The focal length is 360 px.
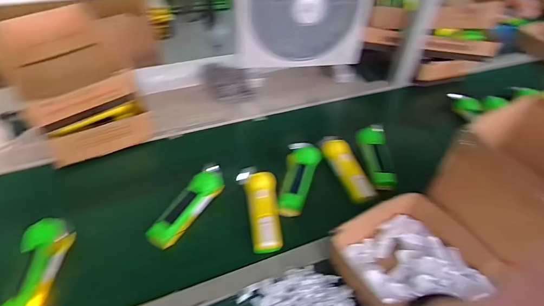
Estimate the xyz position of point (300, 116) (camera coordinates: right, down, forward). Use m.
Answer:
(0.094, -0.118, 1.166)

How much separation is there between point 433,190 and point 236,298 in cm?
41.0

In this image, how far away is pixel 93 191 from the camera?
2.759 feet

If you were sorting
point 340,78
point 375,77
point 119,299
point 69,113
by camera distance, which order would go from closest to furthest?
point 119,299
point 69,113
point 340,78
point 375,77

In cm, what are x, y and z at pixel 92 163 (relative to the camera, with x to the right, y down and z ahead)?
(-41.8, 2.5, 83.8)

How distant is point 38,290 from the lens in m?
0.577

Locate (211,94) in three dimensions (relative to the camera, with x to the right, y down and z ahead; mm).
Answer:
(-177, -171, 1045)

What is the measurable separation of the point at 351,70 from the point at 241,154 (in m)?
0.467

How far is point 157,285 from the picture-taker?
61.5cm

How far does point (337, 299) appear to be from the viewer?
0.610 meters

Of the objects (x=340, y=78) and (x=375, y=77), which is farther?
(x=375, y=77)

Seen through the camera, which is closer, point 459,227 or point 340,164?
point 459,227

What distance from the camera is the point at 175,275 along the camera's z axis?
0.619 metres

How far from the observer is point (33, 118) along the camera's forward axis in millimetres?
719

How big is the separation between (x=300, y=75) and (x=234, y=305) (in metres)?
0.743

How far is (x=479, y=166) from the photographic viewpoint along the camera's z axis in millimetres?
566

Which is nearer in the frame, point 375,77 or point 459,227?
point 459,227

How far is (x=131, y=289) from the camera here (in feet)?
2.005

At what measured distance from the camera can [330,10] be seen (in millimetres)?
969

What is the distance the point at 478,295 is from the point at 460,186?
19.0 cm

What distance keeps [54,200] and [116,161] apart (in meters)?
0.154

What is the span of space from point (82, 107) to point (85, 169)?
15.7cm

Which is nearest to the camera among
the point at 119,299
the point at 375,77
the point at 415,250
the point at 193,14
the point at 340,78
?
the point at 119,299
